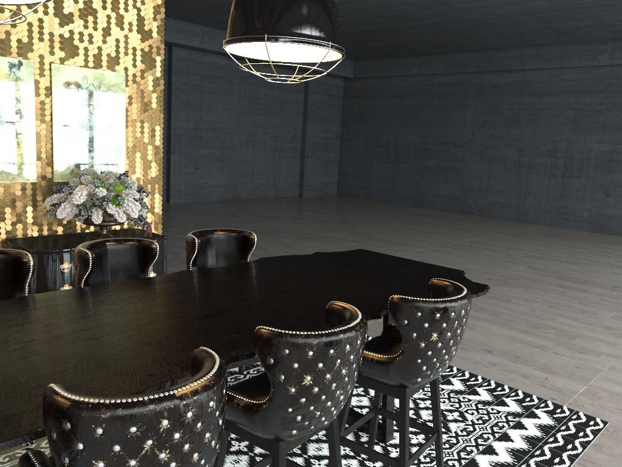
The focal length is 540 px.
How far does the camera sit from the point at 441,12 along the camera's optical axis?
34.1ft

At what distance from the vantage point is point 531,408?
12.2ft

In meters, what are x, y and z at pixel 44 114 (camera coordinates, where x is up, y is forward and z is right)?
(1.04, 4.92, -2.44)

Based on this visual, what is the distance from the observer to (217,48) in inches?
524

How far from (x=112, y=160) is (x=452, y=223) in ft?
30.3

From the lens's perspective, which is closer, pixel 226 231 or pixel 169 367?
pixel 169 367

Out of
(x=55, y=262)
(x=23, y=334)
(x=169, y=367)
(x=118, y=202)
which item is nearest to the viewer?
(x=169, y=367)

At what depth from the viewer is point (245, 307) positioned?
2.63m

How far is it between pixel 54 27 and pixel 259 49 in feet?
9.60

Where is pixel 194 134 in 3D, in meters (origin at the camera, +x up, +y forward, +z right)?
(2.39, 13.80, -3.00)

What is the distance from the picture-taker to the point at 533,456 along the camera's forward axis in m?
3.14

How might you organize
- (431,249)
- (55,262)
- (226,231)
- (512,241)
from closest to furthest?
1. (226,231)
2. (55,262)
3. (431,249)
4. (512,241)

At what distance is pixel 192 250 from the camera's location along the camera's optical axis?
346cm

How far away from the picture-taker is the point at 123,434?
1284 mm

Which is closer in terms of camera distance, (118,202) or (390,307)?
(390,307)

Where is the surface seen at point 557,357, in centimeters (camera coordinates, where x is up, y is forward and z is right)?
(-113, 472, 216)

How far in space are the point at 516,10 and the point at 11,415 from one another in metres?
10.6

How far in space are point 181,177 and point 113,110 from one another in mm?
8463

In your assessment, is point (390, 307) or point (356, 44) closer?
point (390, 307)

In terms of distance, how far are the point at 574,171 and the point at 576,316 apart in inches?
320

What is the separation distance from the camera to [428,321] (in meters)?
2.31

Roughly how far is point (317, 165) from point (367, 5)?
7499 millimetres

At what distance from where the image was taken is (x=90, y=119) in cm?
520
